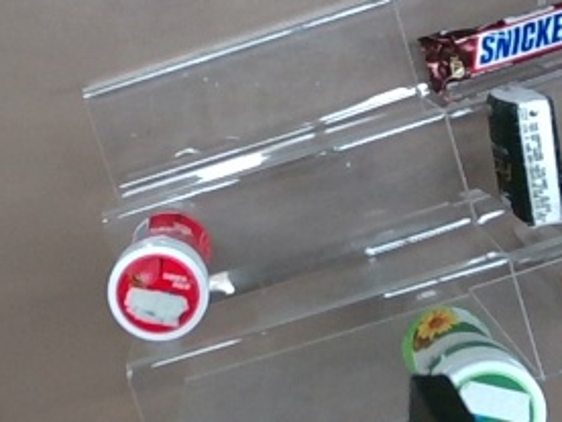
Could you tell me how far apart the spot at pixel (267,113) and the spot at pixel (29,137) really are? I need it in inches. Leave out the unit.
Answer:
6.9
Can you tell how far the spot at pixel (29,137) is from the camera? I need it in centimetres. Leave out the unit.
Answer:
58.1
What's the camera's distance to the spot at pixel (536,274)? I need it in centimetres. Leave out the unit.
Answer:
50.4
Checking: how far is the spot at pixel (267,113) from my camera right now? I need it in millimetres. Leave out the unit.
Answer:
578
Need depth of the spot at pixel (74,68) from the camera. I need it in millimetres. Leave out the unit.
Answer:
569
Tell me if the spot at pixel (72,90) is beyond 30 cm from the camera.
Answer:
yep
